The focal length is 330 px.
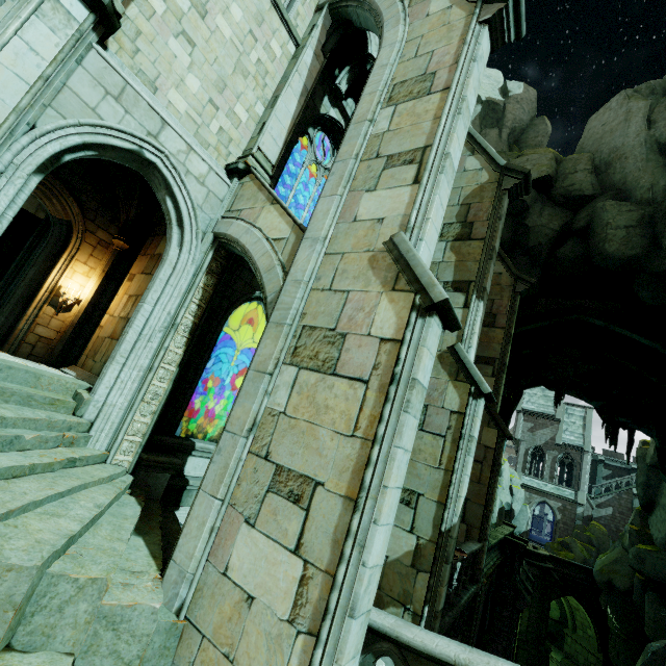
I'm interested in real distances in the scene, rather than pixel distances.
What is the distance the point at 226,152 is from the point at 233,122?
84 cm

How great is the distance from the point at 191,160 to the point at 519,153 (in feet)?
53.7

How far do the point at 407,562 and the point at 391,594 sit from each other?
0.69 metres

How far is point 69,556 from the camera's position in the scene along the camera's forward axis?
3889mm

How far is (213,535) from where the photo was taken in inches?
173

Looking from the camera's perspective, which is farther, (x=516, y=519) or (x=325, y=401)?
(x=516, y=519)

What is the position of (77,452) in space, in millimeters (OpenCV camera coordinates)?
(-4486, 2092, 5848)

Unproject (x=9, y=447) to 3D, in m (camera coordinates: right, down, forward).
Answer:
(-4.68, 1.66, 4.82)

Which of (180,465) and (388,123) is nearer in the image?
(388,123)

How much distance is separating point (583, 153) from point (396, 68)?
42.9 feet

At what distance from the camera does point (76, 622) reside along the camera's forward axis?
3551 millimetres

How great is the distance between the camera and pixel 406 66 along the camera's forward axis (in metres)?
6.71

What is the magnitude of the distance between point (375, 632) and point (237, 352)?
989 centimetres

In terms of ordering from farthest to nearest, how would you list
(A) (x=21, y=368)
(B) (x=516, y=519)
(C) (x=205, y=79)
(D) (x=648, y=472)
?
(B) (x=516, y=519), (D) (x=648, y=472), (C) (x=205, y=79), (A) (x=21, y=368)

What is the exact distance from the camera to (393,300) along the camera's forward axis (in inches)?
179

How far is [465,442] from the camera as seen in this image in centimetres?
731

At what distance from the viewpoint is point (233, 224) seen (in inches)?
298

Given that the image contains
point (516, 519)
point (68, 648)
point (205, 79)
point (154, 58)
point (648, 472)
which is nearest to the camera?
point (68, 648)

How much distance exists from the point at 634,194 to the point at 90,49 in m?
17.2

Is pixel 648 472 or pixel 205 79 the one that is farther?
pixel 648 472

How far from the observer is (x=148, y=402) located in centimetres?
695

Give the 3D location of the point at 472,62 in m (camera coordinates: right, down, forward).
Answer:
(2.49, -4.80, 5.92)

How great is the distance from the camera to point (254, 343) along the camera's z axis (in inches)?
466
